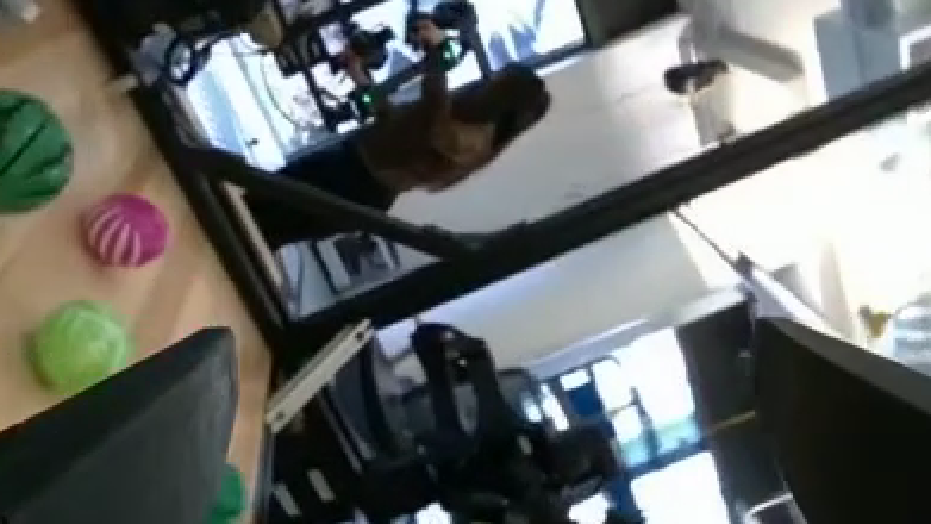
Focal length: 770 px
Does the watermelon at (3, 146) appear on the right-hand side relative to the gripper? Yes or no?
no
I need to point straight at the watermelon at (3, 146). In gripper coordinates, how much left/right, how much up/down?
The gripper should go 21.0cm to the left and 3.6cm down.
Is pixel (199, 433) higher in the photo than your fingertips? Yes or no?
No.
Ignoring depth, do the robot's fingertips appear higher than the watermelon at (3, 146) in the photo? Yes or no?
No.
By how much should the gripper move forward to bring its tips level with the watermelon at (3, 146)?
Close to 26.1cm.
